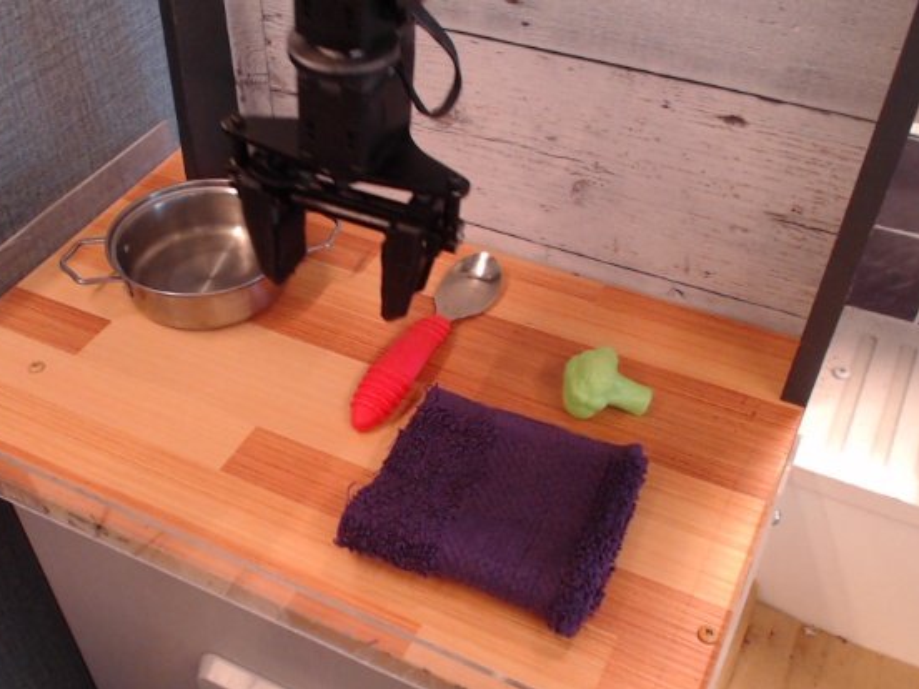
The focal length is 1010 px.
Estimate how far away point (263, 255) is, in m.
0.425
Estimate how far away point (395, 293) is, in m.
0.409
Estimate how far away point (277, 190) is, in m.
0.406
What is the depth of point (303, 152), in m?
0.383
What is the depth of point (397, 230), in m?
0.387
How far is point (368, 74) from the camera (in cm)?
34.7
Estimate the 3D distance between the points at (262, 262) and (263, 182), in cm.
3.9
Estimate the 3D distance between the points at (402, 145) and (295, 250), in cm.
7.5
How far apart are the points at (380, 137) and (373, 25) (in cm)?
4.8
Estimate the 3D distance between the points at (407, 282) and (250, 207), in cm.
7.1
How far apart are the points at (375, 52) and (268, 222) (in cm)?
8.9
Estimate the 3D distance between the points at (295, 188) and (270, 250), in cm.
3.0
